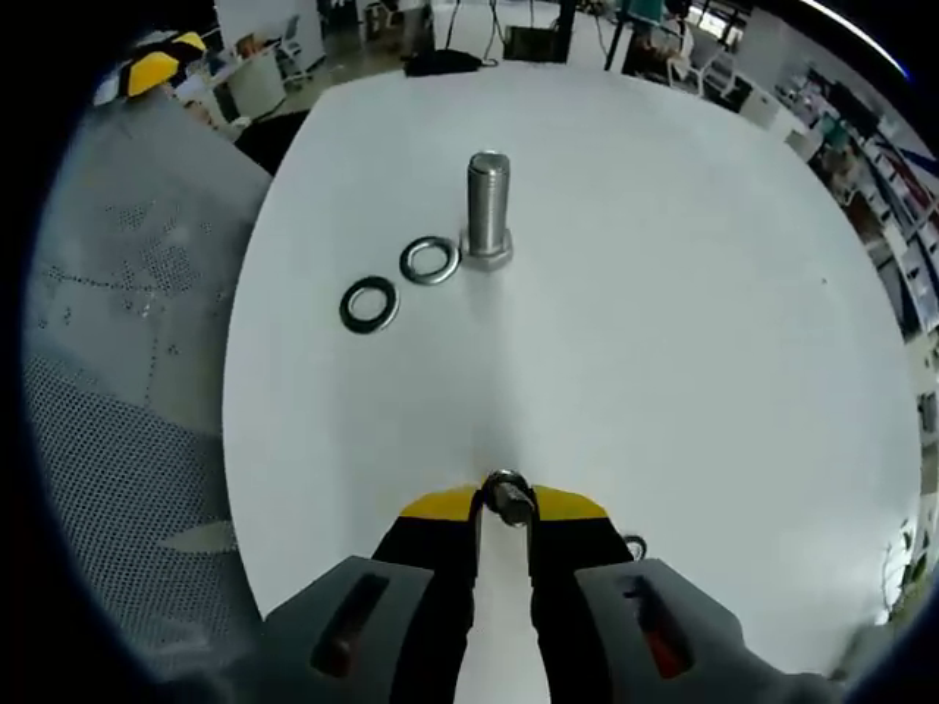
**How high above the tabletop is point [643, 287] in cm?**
0.0

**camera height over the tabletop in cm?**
14.7

